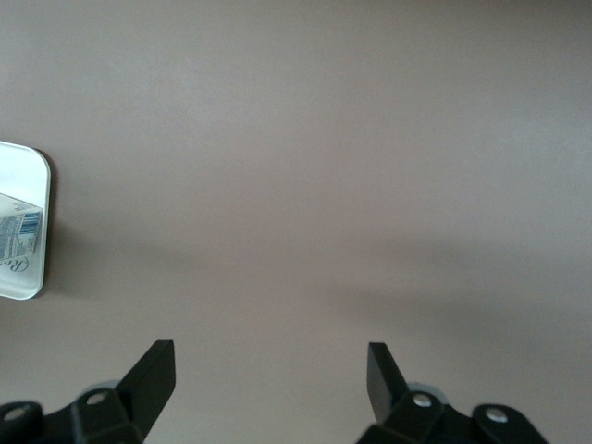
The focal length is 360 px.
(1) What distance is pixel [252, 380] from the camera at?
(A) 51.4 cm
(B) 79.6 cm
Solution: (A) 51.4 cm
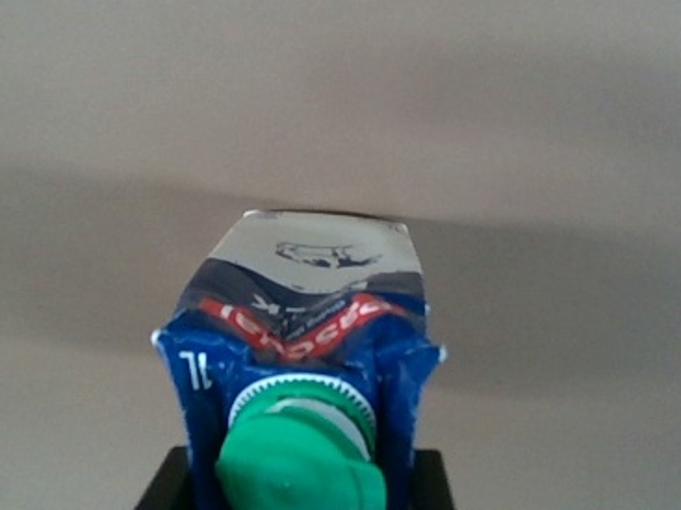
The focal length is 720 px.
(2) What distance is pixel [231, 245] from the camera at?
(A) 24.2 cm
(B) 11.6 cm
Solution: (A) 24.2 cm
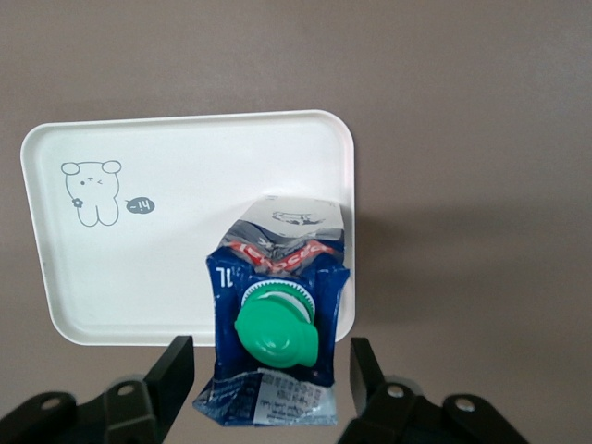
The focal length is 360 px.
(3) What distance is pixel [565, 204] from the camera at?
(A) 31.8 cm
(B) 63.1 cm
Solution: (A) 31.8 cm
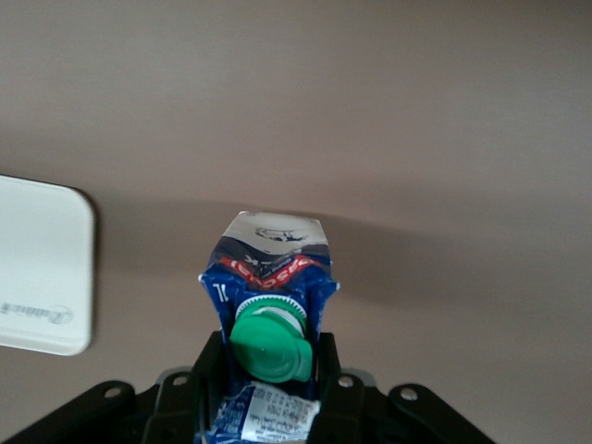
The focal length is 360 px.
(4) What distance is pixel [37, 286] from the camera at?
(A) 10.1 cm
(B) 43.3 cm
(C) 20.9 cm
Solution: (B) 43.3 cm
